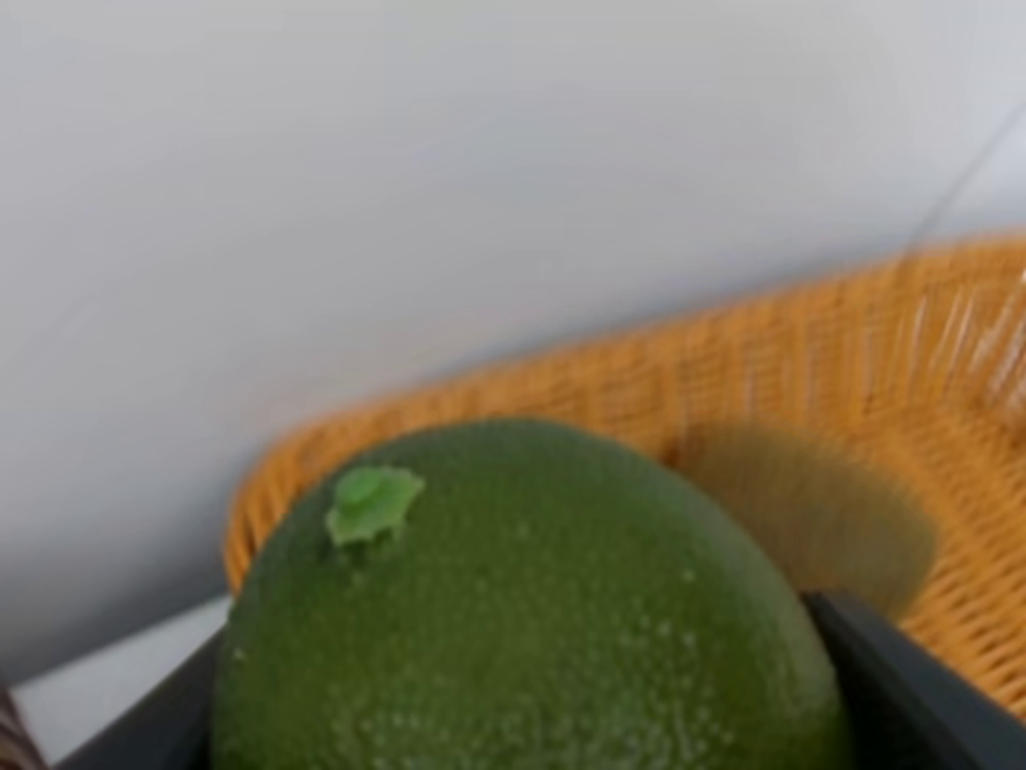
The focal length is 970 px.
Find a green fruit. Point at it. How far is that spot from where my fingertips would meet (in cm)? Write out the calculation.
Where the fingertips would meet: at (548, 628), depth ≈ 12.4 cm
Green fruit: at (504, 594), depth ≈ 7.8 cm
Forward = object depth - fingertip depth = 7.8 - 12.4 = -4.6 cm
Right of the fingertips ≈ -0.5 cm
Down from the fingertips ≈ -1.4 cm
Total distance = √(forward² + right² + down²) = √((-4.6)² + (-0.5)² + (-1.4)²) = 4.8 cm
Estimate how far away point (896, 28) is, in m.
0.348
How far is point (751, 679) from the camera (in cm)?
7.9
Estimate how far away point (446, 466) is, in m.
0.089
